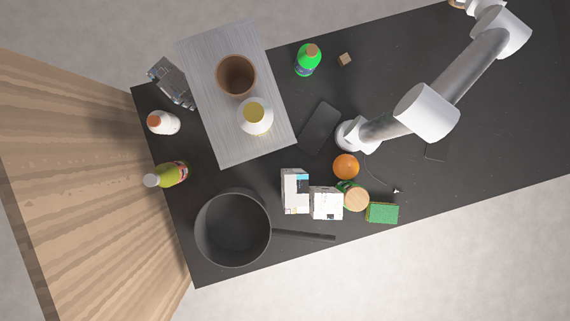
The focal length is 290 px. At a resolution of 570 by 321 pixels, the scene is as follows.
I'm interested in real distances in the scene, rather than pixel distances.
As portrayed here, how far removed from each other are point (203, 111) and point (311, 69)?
0.347 m

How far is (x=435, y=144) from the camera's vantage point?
2.930 feet

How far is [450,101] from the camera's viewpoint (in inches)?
19.26

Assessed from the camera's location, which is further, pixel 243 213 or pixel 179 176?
pixel 243 213

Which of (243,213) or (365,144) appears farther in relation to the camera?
(243,213)

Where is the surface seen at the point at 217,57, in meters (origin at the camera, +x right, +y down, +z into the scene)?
(-0.131, -0.202, 0.573)

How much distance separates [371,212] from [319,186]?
0.171 metres

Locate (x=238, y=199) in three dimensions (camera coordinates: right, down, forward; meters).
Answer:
(-0.137, 0.116, 0.870)

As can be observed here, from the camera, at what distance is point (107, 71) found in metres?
1.406

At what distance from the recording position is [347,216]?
2.945 ft

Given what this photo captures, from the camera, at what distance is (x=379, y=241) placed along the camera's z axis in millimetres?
1544

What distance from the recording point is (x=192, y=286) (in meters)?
1.496

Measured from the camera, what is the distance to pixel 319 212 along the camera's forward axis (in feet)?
2.519

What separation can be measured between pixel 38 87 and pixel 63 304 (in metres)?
0.379

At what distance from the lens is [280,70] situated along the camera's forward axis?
858 mm

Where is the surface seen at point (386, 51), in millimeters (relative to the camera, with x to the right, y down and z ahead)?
(303, -323, 875)

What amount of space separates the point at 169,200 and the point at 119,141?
21.4cm

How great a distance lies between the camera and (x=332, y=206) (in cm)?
76.9

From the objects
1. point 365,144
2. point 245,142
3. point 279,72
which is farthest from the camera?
point 279,72

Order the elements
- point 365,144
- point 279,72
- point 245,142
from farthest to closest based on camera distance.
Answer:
point 279,72, point 365,144, point 245,142

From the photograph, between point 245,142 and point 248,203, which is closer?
point 245,142

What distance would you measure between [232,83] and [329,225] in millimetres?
532

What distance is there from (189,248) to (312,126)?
0.513 meters
